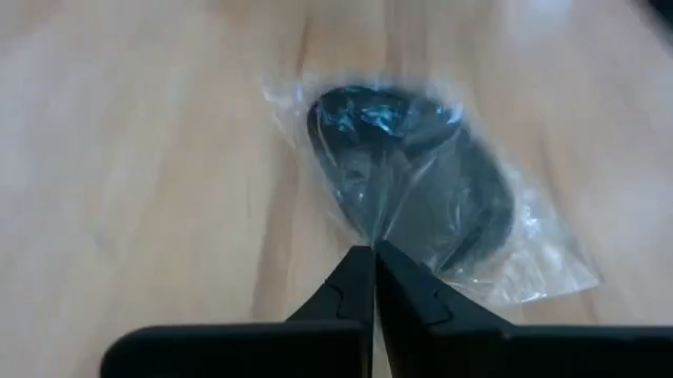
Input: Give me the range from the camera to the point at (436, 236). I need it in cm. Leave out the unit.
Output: 12.8
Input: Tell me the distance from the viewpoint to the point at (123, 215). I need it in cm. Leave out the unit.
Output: 12.6
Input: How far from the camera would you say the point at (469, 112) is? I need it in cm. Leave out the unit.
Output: 16.9
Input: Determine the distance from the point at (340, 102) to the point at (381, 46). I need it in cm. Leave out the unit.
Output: 5.5
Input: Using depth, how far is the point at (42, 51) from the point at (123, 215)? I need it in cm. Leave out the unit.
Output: 11.1
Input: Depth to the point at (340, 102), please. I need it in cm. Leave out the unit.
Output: 16.0
